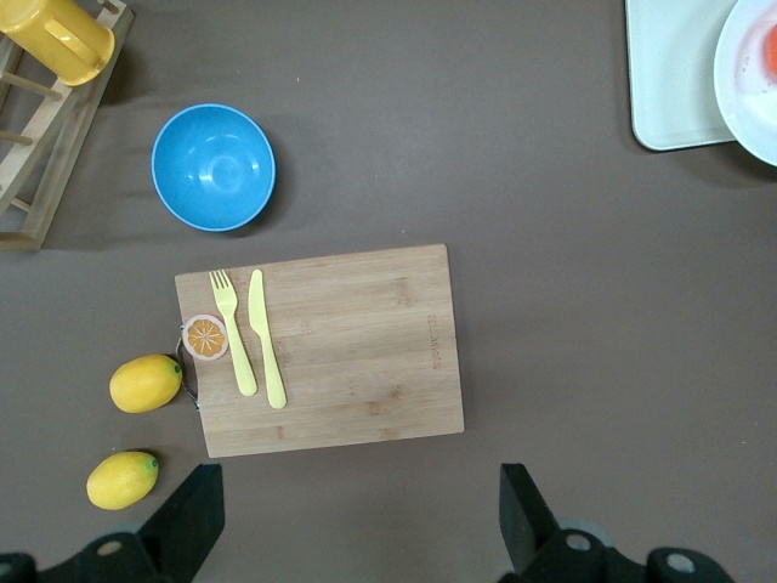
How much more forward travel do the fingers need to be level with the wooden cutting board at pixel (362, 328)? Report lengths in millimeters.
414 millimeters

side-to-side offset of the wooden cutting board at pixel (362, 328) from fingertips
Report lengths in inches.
left: 1.1 inches

